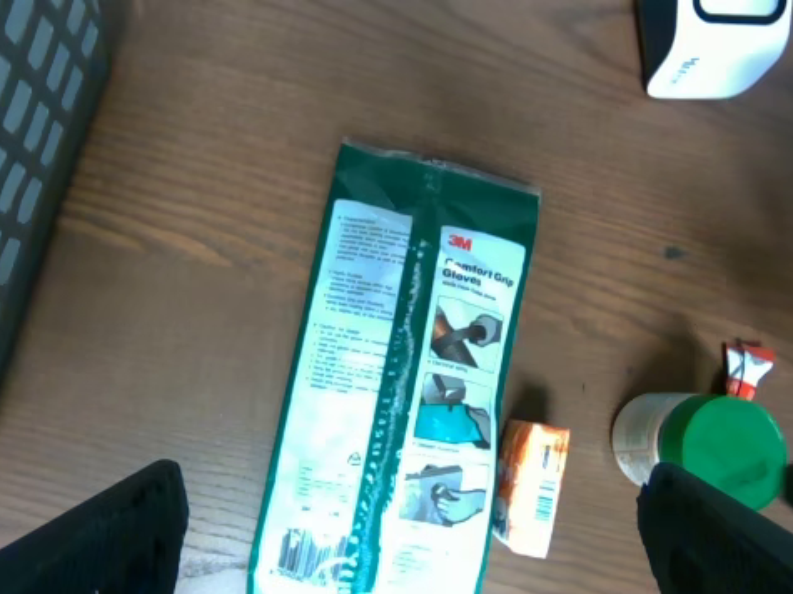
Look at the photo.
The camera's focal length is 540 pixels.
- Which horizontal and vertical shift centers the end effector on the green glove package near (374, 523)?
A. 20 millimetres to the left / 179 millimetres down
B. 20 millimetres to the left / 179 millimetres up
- A
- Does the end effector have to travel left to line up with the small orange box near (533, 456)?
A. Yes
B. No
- B
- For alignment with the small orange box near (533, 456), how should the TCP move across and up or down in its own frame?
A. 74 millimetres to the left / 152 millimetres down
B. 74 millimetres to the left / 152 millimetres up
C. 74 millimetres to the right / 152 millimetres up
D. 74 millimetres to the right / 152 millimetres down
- D
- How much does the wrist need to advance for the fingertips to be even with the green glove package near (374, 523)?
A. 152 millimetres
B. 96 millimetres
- A
